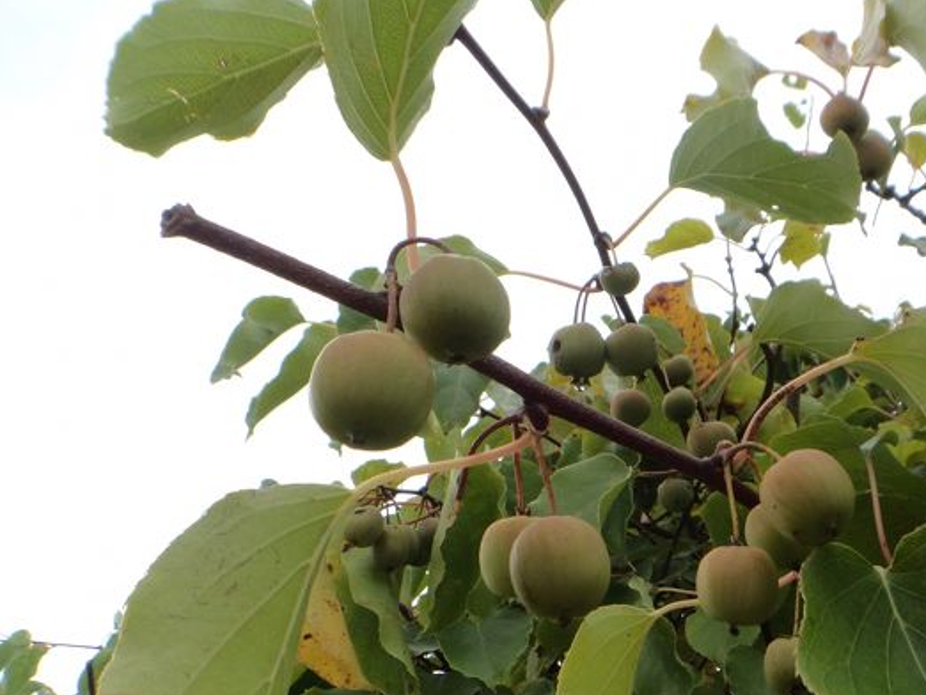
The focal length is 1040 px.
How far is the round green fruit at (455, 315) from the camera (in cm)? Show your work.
Endpoints: (399, 308), (510, 308)
Real size ~ 2.2 cm
Apparent size = 510 - 399 = 111 px
Depth = focal length * real size / apparent size = 1040 * 2.2 / 111 = 20.6 cm
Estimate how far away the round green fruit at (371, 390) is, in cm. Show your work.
Endpoints: (308, 388), (435, 388)
Real size ~ 2.4 cm
Apparent size = 435 - 308 = 127 px
Depth = focal length * real size / apparent size = 1040 * 2.4 / 127 = 19.7 cm
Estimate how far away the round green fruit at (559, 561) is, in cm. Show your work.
Endpoints: (559, 515), (559, 619)
Real size ~ 2.3 cm
Apparent size = 619 - 515 = 104 px
Depth = focal length * real size / apparent size = 1040 * 2.3 / 104 = 23.0 cm
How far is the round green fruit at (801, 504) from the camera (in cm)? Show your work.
Endpoints: (809, 448), (809, 546)
Real size ~ 2.1 cm
Apparent size = 546 - 448 = 98 px
Depth = focal length * real size / apparent size = 1040 * 2.1 / 98 = 22.3 cm
